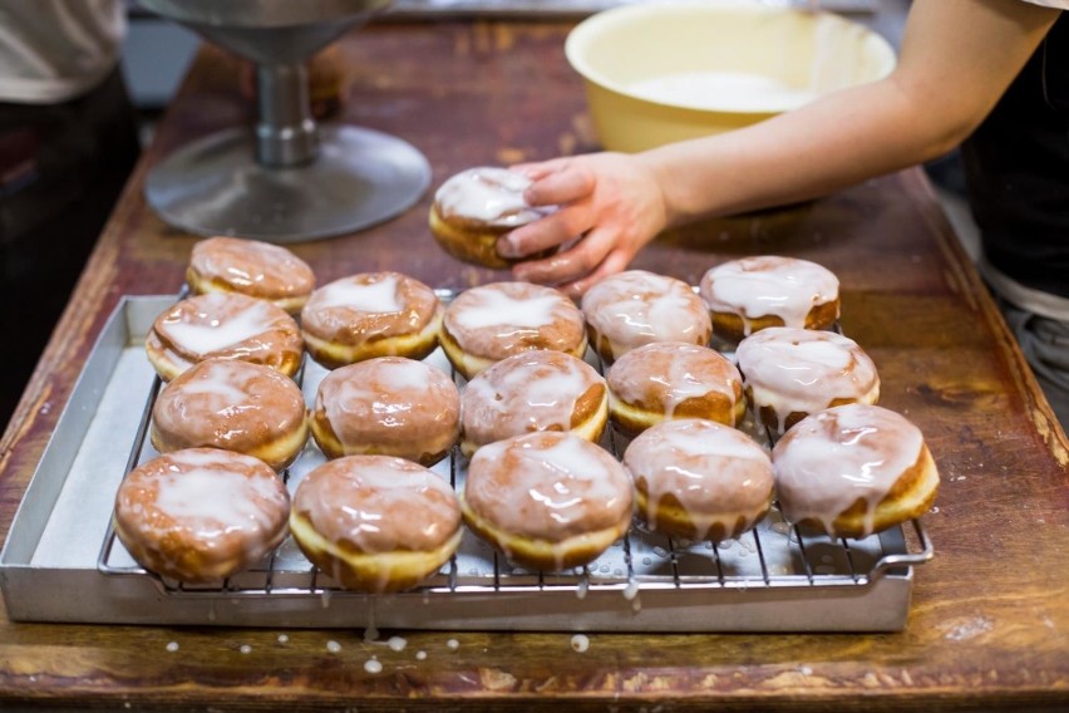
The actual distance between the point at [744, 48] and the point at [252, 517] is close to 684 mm.
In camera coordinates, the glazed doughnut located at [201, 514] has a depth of 821 mm.
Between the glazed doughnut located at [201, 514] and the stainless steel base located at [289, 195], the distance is 473 mm.
